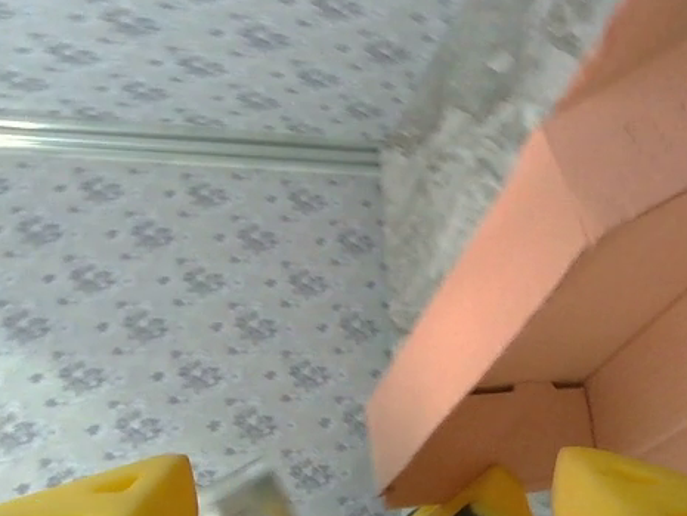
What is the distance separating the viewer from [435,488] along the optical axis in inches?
8.53

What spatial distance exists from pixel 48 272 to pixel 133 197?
0.134 m

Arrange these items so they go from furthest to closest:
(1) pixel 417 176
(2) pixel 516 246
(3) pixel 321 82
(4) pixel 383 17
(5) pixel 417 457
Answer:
(3) pixel 321 82 > (1) pixel 417 176 > (4) pixel 383 17 > (5) pixel 417 457 > (2) pixel 516 246

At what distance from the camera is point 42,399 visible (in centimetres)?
64.6

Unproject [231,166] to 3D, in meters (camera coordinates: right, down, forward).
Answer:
(-0.149, -0.122, 0.776)

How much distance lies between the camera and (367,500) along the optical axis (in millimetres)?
672

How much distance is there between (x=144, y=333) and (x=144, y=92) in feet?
0.925

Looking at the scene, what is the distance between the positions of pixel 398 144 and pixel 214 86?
22.2cm

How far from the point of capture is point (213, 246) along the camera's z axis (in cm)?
73.9

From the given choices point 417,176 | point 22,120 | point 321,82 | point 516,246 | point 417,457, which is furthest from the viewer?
point 22,120

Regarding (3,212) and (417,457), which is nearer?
(417,457)

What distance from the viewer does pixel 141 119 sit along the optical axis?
73.5 cm

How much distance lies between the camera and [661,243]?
175mm

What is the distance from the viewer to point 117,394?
662mm

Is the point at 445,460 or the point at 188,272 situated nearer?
the point at 445,460

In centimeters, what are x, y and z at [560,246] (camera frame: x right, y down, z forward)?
(4.8, -0.3, 12.6)

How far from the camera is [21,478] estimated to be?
24.36 inches

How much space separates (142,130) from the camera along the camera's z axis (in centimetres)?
74.4

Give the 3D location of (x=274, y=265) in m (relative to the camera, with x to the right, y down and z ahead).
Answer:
(-0.088, 0.009, 0.745)

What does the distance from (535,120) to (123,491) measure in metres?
0.350

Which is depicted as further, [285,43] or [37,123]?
[37,123]

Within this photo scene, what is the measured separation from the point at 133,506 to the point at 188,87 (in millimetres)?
658
